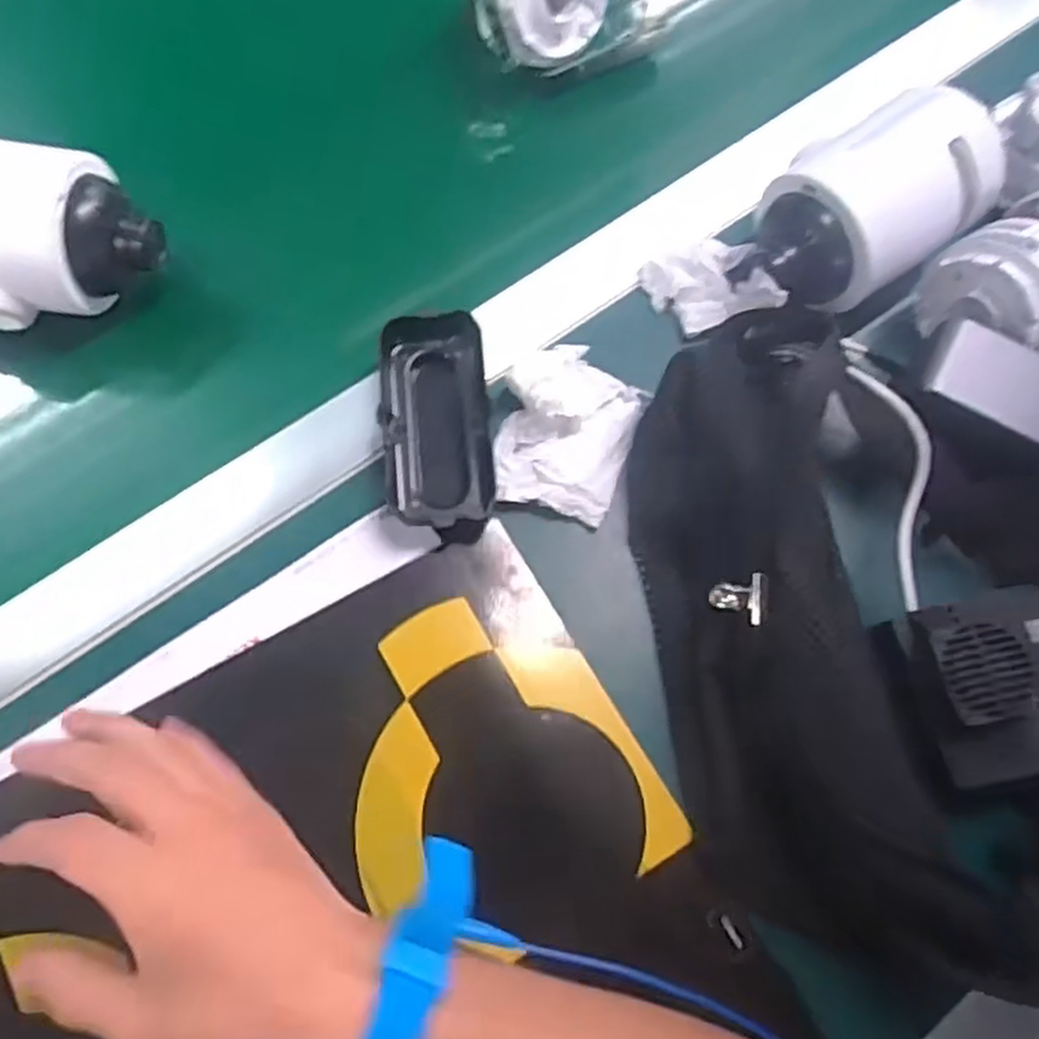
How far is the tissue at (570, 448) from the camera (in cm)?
39.7
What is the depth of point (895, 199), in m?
0.36
